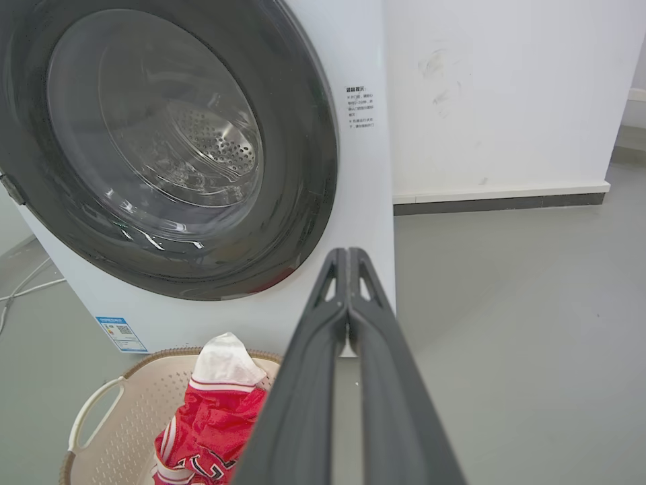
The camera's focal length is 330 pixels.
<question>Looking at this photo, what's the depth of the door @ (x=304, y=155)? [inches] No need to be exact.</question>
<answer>Maybe 15 in.</answer>
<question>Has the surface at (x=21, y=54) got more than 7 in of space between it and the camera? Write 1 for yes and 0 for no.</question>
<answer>1</answer>
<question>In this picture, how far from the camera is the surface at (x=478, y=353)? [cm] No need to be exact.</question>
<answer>66 cm, roughly.</answer>
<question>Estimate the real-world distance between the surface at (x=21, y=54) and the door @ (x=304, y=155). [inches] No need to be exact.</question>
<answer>I'd say 15 in.</answer>
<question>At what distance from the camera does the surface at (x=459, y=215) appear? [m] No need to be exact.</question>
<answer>Maybe 1.09 m.</answer>
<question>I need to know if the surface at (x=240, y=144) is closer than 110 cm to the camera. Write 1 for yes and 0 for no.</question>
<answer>1</answer>
